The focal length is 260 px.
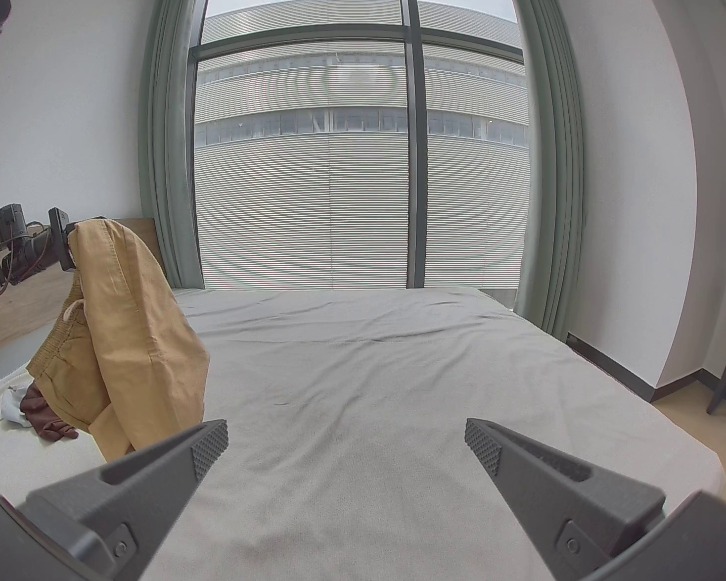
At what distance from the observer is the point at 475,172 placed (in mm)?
1414

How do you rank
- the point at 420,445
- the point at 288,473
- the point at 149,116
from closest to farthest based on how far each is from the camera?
the point at 288,473, the point at 420,445, the point at 149,116

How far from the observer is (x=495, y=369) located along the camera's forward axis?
2.121ft

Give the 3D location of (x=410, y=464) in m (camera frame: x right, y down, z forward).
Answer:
(0.081, 0.285, 0.369)

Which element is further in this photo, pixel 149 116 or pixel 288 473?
pixel 149 116

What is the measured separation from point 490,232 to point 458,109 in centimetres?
78.7

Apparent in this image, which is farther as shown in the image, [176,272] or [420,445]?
[176,272]

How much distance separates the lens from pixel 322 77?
1.309m

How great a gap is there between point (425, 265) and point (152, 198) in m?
1.744

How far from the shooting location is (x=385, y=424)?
1.528 ft

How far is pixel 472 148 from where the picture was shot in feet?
4.522

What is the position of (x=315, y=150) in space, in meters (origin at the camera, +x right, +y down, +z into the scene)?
(-0.278, -0.853, 1.420)

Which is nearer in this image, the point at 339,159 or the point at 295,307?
the point at 295,307

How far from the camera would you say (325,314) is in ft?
3.503

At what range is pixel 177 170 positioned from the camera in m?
1.200

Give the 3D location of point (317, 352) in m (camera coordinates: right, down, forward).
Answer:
(-0.135, 0.186, 0.747)

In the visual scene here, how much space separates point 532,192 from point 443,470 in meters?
1.605

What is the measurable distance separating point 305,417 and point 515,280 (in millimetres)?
1610

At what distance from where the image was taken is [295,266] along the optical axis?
157.5 cm

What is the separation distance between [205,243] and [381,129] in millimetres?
1332

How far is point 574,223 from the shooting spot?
4.352 feet

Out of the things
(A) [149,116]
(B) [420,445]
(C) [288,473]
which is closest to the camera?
(C) [288,473]

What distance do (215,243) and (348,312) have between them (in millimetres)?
1059
